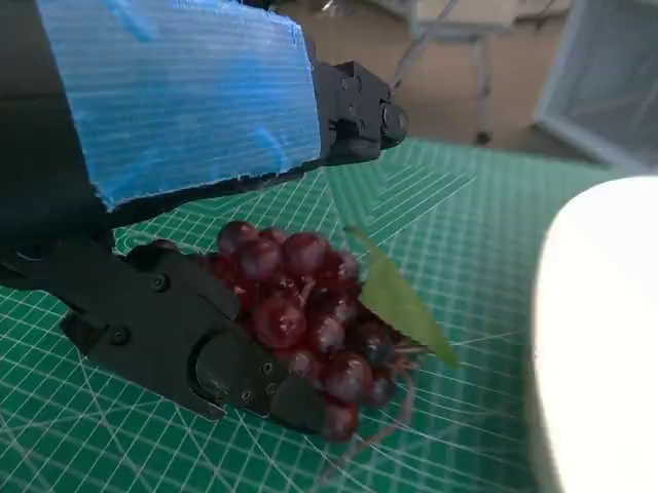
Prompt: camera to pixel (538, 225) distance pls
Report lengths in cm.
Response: 26 cm.

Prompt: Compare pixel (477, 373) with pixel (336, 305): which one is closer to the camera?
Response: Pixel (336, 305).

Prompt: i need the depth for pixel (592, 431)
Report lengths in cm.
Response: 16 cm.

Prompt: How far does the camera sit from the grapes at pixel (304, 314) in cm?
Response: 15 cm.

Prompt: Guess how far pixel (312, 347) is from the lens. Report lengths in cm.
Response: 15 cm.

